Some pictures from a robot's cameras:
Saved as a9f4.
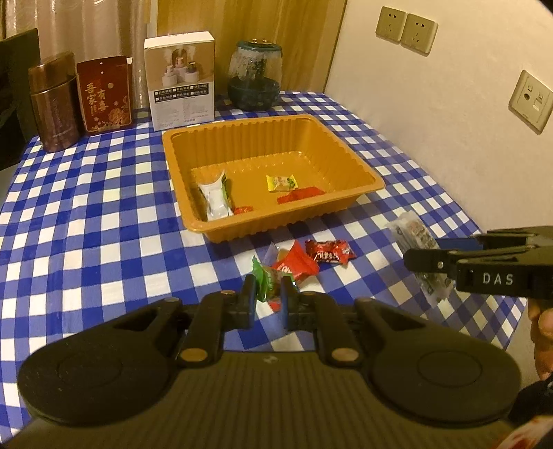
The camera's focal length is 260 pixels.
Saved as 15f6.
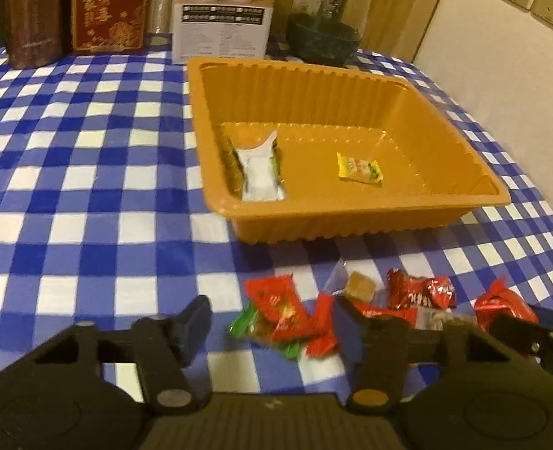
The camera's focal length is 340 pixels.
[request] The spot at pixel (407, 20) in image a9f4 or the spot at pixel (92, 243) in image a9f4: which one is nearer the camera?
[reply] spot at pixel (92, 243) in image a9f4
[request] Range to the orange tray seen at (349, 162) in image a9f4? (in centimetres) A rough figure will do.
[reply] 38
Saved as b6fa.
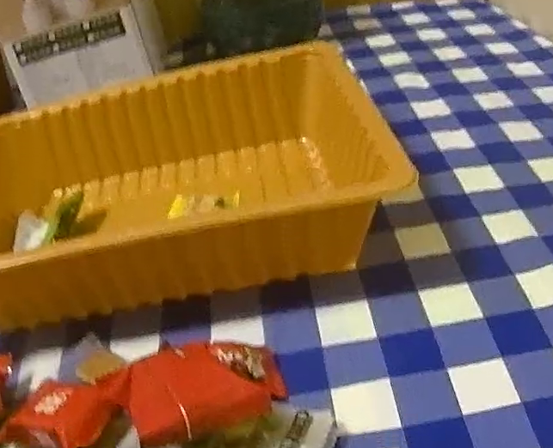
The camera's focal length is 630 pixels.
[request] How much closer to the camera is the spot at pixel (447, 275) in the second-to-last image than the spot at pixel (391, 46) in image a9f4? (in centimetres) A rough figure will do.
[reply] 21
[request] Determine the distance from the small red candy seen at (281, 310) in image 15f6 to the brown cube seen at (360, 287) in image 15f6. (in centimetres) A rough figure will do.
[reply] 7
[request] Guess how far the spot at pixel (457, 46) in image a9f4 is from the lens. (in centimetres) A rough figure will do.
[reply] 33
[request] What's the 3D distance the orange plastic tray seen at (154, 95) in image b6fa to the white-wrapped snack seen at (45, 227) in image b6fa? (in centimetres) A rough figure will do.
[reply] 13
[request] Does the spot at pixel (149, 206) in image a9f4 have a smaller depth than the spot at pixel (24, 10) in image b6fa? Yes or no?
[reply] yes
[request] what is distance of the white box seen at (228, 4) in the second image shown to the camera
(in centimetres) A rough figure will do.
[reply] 37
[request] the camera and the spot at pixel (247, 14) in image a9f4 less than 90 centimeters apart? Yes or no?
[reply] yes
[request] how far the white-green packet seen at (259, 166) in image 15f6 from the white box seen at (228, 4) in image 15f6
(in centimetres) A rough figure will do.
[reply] 27
